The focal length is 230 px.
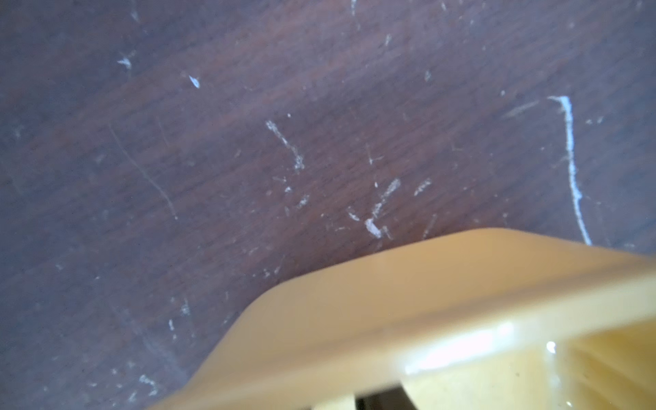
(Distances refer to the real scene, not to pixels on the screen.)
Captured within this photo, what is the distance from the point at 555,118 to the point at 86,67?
184 millimetres

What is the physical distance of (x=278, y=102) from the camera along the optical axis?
0.090 m

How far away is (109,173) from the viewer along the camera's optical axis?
0.299 feet

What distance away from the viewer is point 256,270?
9.7cm

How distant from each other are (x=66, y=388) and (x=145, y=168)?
100 mm

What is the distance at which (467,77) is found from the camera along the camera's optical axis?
0.090 meters

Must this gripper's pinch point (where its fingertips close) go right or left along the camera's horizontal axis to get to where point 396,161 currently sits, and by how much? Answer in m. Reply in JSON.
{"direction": "right", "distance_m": 0.027}

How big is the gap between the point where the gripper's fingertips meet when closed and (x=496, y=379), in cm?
7.8

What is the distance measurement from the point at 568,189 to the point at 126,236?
0.185 m

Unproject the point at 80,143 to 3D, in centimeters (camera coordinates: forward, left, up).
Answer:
(9.0, 9.8, 2.2)

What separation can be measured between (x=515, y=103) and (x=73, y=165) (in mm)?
177

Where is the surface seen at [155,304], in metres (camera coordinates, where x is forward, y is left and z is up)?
(0.098, 0.075, -0.041)

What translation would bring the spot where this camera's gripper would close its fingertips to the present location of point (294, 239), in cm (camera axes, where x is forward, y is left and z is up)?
(0.1, 1.5, 3.6)

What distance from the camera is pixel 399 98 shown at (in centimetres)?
9.1

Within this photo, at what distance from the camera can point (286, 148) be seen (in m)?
0.092

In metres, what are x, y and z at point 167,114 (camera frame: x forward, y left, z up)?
(0.089, 0.063, 0.032)

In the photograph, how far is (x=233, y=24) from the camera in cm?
8.6

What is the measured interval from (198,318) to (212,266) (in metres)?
0.023

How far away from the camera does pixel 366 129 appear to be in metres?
0.092

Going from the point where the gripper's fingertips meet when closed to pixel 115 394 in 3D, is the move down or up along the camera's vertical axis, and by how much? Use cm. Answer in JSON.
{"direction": "down", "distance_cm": 3.0}

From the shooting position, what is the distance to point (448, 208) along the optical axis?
9.6 cm

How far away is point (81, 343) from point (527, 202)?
198 mm
